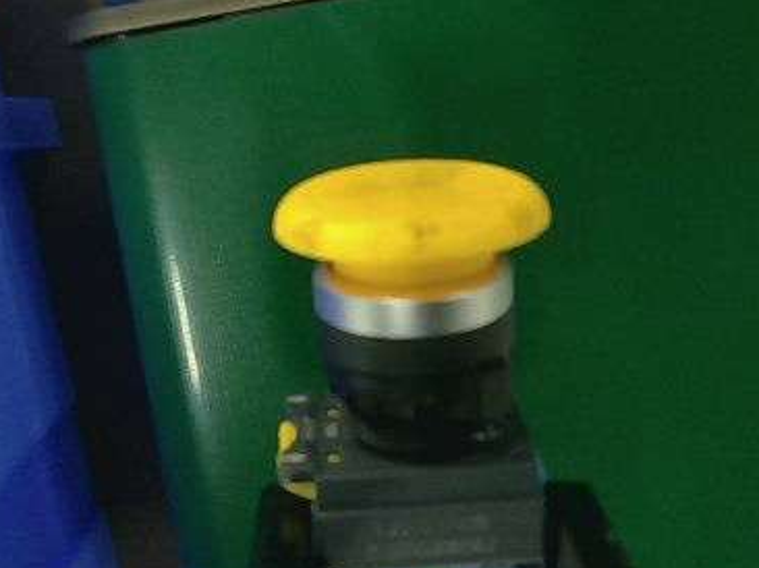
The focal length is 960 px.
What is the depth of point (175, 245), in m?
0.206
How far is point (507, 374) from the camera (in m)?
0.153
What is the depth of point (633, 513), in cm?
21.1
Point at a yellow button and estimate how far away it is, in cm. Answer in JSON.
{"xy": [401, 226], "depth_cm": 14.3}
